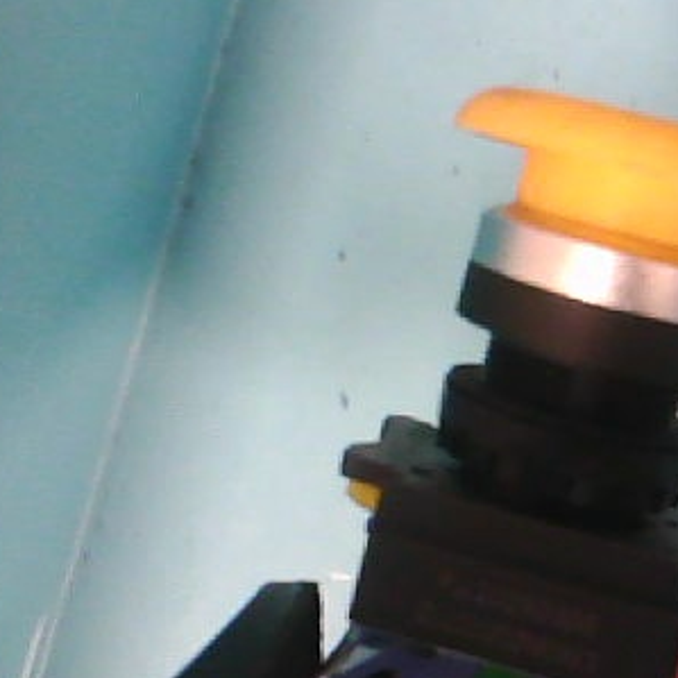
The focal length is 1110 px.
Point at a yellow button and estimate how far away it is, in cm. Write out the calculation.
Position in the image: (654, 187)
Edge pixels: (624, 245), (656, 118)
Apparent span = sqrt((656 - 624)^2 + (245 - 118)^2) = 131 px
Real span: about 1.2 cm
Depth = focal length * real span / apparent span = 1110 * 1.2 / 131 = 10.2 cm
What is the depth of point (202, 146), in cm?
20.2
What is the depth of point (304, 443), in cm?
20.2
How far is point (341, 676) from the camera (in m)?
0.091
